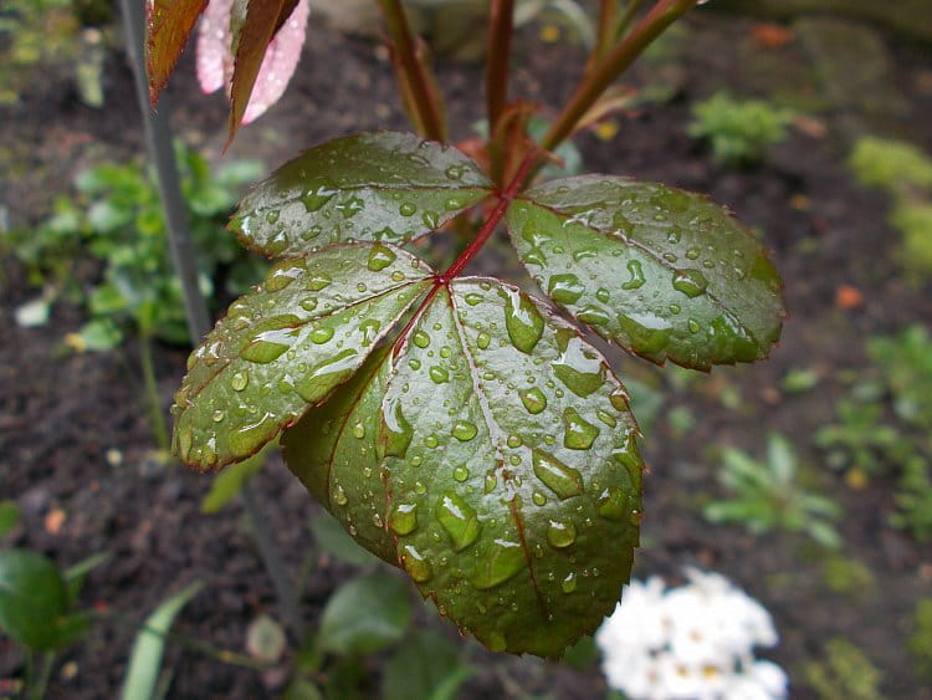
Grasp planning: width of the green leaflet located at (488, 469)? A rough figure will do. Reply in plain English.

That'd be about 4 centimetres.

What's the length of the vector from the water droplet located at (522, 321) to the green leaflet located at (488, 469)? A rough figure will do. Reply in plain English.

It comes to 2 centimetres.

the depth at the water droplet located at (522, 321)? A rough figure will do. Reply in plain English.

It's 14 centimetres away.

